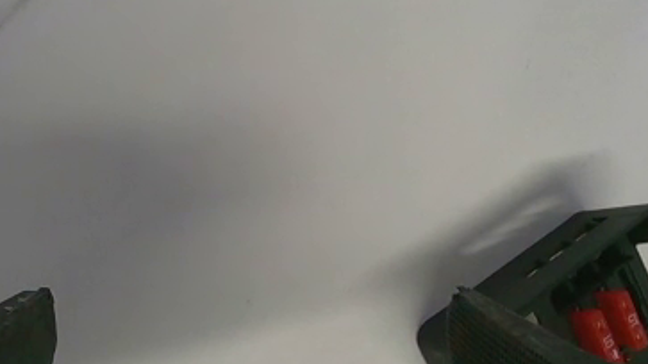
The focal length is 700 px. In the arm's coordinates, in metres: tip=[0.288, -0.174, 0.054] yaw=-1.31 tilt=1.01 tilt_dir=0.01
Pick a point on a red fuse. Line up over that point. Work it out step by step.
Red fuse: pixel (616, 302)
Where the gripper would land: (162, 293)
Gap right in the picture ≈ 0.132 m
Gap up in the picture ≈ -0.003 m
Picture right, in the arm's axes = (cos(yaw), sin(yaw)) = (cos(-1.31), sin(-1.31)) = (0.258, -0.966)
Picture up, in the arm's axes = (-sin(yaw), cos(yaw)) = (0.966, 0.258)
Move = gap right * picture right + gap up * picture up = 0.132 * (0.258, -0.966) + (-0.003) * (0.966, 0.258) = (0.031, -0.128) m
New position = tip + move = (0.288, -0.174) + (0.031, -0.128) = (0.319, -0.302) m
Length of the move = sqrt(0.031^2 + (-0.128)^2) = 0.132 m
Already lined up (within 0.02 m)? 0.132 >= 0.02, so no
